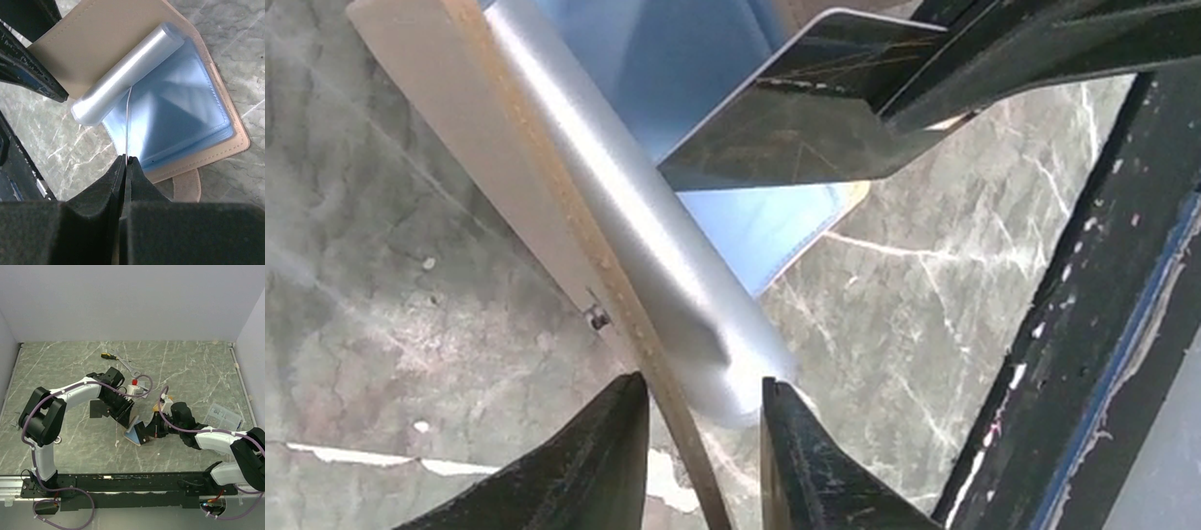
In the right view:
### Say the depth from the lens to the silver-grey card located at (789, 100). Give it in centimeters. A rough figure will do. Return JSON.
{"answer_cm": 15}

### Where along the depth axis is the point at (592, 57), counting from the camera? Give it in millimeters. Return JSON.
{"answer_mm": 167}

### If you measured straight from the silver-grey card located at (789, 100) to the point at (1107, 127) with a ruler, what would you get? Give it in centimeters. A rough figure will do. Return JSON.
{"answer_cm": 19}

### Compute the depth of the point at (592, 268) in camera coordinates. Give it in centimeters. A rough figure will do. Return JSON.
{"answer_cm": 14}

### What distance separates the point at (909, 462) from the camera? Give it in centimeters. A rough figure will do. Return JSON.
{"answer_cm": 28}

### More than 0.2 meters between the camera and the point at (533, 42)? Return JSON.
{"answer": false}

